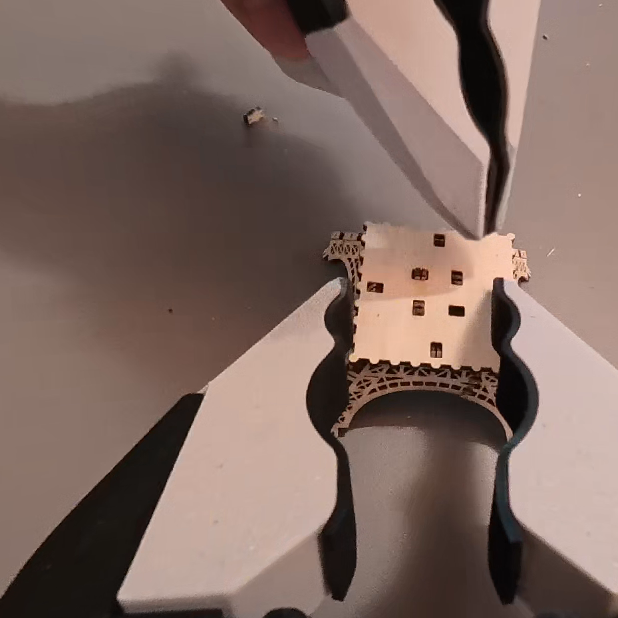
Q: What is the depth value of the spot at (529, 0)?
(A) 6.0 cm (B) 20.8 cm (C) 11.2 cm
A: C
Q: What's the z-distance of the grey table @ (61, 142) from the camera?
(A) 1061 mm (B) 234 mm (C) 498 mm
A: B
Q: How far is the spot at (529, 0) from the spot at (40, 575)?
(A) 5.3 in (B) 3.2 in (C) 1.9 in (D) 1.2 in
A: A
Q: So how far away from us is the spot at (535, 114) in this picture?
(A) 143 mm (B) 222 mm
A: B
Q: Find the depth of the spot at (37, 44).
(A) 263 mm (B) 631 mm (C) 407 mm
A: A
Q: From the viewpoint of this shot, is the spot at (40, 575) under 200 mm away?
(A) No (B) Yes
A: B
